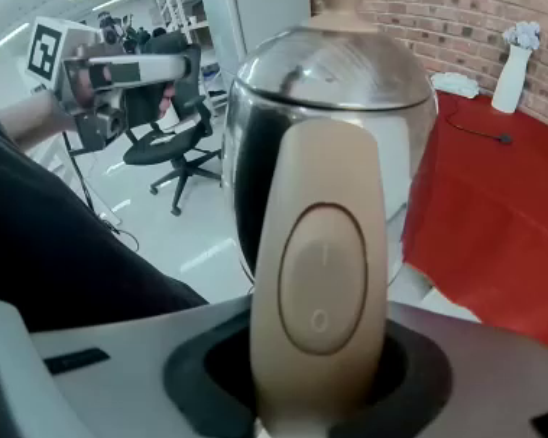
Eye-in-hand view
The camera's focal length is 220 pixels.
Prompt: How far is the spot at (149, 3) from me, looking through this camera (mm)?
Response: About 3392 millimeters

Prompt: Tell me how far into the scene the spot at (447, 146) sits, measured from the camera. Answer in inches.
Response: About 16.3 inches

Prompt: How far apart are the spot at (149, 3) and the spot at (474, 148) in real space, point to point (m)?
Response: About 6.735 meters

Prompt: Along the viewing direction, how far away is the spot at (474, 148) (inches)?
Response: About 15.5 inches

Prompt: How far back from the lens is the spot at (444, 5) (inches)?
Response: About 17.3 inches

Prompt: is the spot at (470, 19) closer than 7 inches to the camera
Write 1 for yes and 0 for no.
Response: 0

